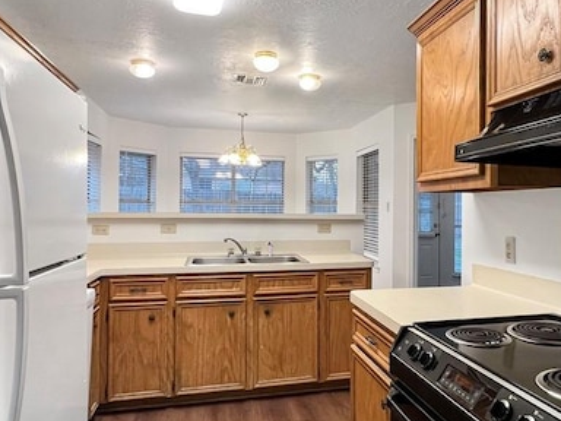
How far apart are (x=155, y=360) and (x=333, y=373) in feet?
4.05

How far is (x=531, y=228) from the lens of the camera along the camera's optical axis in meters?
1.69

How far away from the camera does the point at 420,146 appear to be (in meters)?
2.02

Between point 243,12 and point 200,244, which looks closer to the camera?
point 243,12

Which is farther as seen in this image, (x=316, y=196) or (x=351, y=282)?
(x=316, y=196)

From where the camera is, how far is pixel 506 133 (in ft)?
3.93

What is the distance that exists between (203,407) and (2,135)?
99.1 inches

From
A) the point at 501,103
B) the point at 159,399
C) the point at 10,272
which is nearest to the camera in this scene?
the point at 10,272

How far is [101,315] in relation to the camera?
2911 millimetres

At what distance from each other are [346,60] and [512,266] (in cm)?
193

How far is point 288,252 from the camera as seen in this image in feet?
12.5

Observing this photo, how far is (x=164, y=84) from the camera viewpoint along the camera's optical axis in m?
3.99

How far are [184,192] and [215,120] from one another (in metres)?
1.27

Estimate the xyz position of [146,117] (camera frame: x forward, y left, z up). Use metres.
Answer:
(5.61, 1.56, 1.10)

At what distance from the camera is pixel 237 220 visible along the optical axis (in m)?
3.77

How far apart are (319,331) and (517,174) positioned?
79.0 inches

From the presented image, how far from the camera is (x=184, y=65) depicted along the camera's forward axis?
3403 millimetres

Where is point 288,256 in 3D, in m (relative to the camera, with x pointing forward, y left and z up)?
(3.70, -0.09, -0.39)

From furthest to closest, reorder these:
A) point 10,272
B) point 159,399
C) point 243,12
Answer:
1. point 159,399
2. point 243,12
3. point 10,272

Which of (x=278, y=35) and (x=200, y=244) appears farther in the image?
(x=200, y=244)

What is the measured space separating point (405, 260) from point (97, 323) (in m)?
2.77

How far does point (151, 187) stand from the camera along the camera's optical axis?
617 cm

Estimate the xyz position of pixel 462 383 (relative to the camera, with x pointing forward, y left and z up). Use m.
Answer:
(1.03, -0.46, -0.43)
